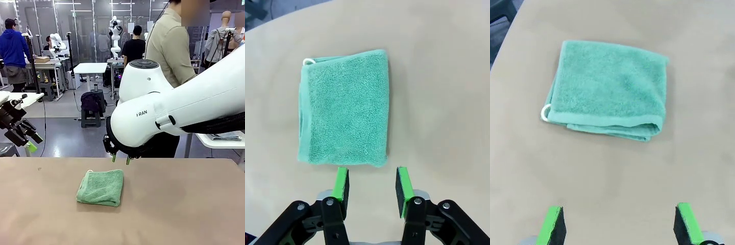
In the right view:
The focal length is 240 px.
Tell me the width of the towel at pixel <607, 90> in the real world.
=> Approximately 197 mm.
